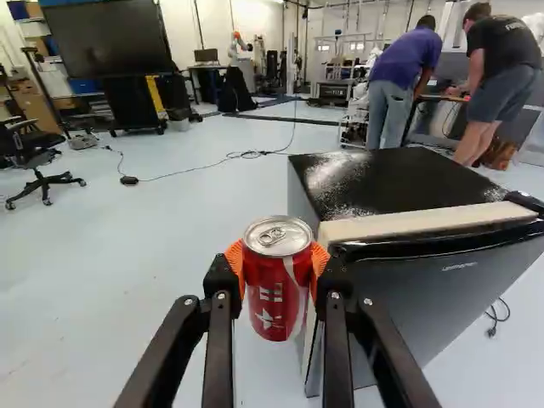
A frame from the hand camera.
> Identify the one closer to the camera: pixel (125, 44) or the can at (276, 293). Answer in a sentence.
Weighing pixel (125, 44) against the can at (276, 293) for camera distance, the nearer is the can at (276, 293).
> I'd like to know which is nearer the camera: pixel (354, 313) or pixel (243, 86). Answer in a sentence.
Looking at pixel (354, 313) and pixel (243, 86), the camera sits closer to pixel (354, 313).
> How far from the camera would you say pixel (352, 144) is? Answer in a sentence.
Judging by eye, pixel (352, 144) is 10 ft from the camera.
